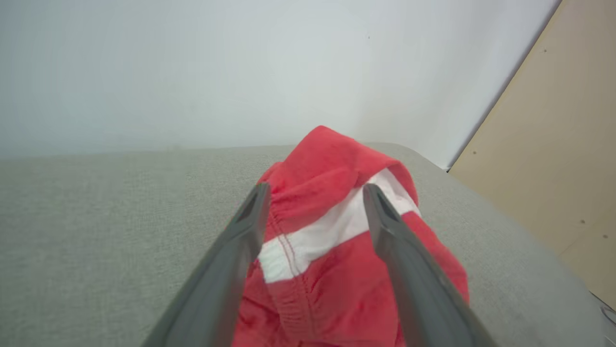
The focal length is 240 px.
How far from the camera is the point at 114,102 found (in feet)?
1.24

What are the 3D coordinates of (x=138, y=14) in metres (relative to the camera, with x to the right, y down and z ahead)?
(-0.255, -0.252, 0.332)

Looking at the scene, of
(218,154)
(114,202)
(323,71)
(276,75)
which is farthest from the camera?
(323,71)

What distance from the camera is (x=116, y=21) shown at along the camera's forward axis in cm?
32.3

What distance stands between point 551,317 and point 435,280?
360 mm

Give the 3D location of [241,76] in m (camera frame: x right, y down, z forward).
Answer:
(-0.134, -0.213, 0.464)

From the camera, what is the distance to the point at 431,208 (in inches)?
15.07

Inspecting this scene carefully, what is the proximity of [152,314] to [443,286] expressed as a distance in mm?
169

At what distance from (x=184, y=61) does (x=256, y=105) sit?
0.521 ft

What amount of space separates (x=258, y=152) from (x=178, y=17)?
251 mm

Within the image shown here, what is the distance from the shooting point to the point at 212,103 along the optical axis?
46.4cm

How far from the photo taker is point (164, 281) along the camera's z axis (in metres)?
0.16

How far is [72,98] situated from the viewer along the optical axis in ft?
1.14

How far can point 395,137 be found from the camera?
856 mm

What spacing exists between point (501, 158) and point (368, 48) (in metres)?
0.83

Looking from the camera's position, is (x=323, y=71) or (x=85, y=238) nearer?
(x=85, y=238)

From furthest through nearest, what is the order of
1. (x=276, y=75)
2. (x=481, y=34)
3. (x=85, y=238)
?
(x=481, y=34), (x=276, y=75), (x=85, y=238)

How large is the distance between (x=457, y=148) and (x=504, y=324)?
3.818 feet

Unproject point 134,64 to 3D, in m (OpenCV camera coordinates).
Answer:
(-0.283, -0.192, 0.364)

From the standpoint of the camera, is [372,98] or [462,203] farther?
[372,98]

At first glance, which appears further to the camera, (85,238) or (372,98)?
(372,98)

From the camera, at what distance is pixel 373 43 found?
0.57m

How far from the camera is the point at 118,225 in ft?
0.60
